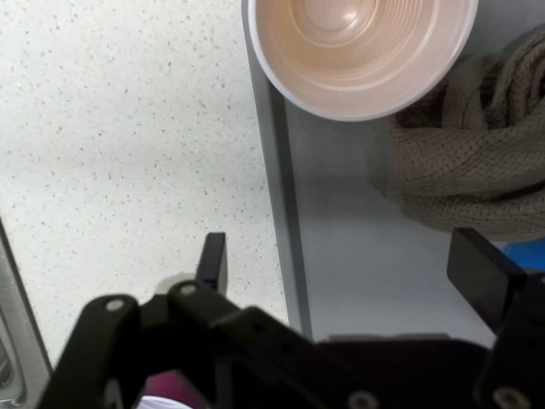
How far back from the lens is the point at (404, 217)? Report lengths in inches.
I'd estimate 14.1 in.
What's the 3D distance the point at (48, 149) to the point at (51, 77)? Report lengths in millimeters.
Roughly 60 mm in a straight line.
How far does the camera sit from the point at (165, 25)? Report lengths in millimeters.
It's 287 mm away.
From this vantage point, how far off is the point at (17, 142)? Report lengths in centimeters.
That's 33.0 cm.
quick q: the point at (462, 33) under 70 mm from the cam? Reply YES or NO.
NO
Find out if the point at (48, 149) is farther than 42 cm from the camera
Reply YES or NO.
NO
